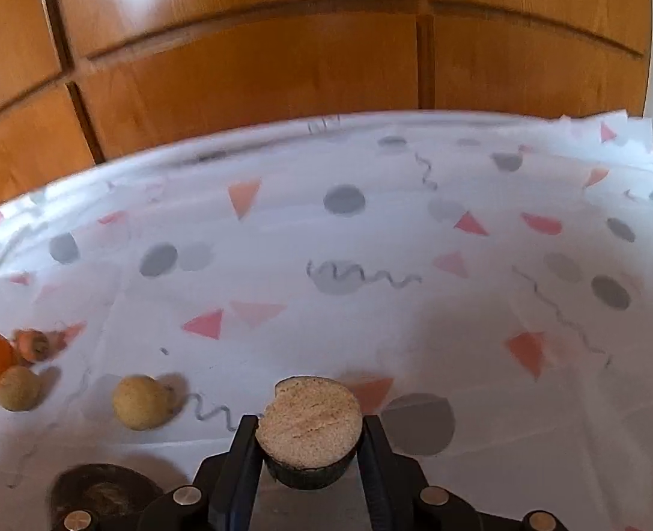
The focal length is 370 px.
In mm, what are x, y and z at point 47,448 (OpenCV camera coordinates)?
(-140, 85, 129)

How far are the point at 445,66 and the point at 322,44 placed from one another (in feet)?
0.441

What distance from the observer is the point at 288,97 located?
1.207 ft

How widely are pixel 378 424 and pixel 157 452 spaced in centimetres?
9.7

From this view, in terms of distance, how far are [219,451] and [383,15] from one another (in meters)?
0.403

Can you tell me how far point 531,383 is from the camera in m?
0.143

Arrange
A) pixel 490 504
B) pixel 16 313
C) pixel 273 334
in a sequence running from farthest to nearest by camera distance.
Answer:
pixel 16 313 > pixel 273 334 > pixel 490 504

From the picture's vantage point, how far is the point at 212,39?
320 mm

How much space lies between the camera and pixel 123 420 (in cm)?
13.5

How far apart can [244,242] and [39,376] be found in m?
0.162

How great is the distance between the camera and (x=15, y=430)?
13.5cm

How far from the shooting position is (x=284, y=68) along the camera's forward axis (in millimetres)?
350

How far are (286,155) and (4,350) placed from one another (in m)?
0.288

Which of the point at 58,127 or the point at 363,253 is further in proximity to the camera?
the point at 58,127

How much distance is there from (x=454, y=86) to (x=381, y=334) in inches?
13.06

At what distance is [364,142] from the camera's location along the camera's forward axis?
0.354 metres

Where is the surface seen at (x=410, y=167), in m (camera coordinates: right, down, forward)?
(0.061, -0.073, 0.263)

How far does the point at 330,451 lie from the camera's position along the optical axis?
0.312ft

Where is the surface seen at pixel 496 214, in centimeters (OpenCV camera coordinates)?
(12.5, -4.1, 25.3)

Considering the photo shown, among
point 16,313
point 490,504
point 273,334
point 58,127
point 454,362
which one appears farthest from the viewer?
point 58,127

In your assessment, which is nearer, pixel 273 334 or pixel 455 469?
pixel 455 469

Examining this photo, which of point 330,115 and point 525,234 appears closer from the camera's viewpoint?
point 525,234

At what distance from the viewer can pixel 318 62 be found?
34.9 centimetres
